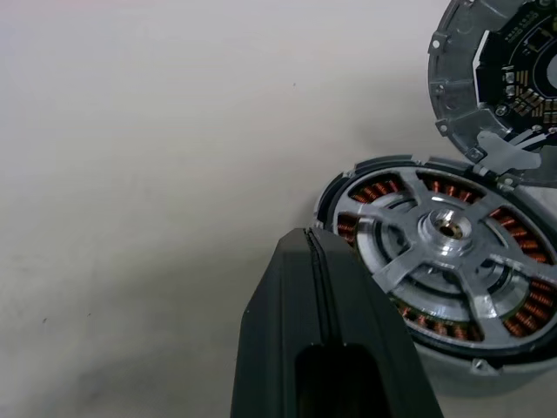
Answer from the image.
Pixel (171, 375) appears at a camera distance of 11.1 centimetres.
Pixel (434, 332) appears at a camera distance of 10.7 centimetres.
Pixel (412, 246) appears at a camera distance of 12.2 centimetres.
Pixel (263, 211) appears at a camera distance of 16.0 centimetres.
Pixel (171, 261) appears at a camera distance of 13.9 centimetres.
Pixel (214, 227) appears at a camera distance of 15.1 centimetres.
